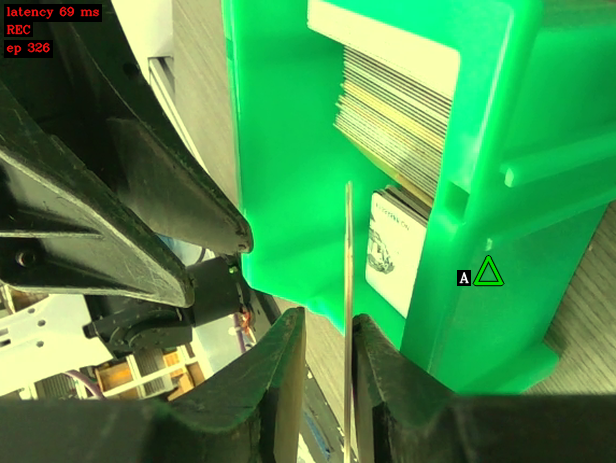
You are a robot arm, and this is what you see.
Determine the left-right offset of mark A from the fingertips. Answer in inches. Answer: right 1.5
